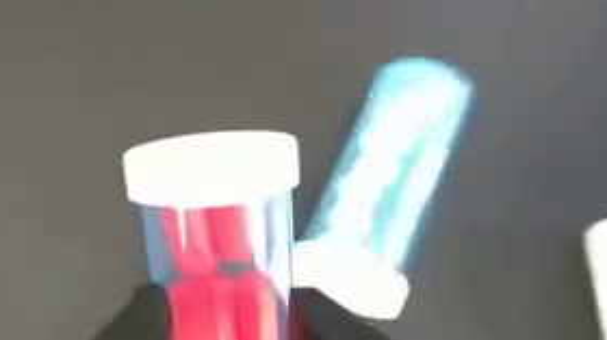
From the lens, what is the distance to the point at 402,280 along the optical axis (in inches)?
7.53

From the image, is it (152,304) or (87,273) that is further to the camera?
(87,273)

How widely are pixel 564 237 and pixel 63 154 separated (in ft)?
0.459

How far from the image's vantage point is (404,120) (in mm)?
185

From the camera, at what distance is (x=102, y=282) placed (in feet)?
0.563

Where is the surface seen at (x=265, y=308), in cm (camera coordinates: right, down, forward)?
(-0.6, 2.1, 10.7)

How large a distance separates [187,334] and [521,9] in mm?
164

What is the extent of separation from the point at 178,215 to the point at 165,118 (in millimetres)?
90

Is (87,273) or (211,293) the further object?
(87,273)

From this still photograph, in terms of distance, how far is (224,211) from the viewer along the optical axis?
102 mm

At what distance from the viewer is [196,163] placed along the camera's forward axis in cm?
10.7

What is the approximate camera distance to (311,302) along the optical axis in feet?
0.322

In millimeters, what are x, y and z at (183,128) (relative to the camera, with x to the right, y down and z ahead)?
(-33, -11, 188)

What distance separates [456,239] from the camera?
0.201m

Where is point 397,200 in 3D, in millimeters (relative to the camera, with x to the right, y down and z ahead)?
(22, 8, 177)

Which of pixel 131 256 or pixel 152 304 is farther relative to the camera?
pixel 131 256

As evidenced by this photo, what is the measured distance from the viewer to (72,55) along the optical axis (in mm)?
186

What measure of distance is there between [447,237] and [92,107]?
0.337ft

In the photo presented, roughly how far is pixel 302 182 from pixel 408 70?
0.040 metres

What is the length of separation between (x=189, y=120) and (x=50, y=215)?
45mm

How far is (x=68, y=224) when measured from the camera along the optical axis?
17.3 centimetres
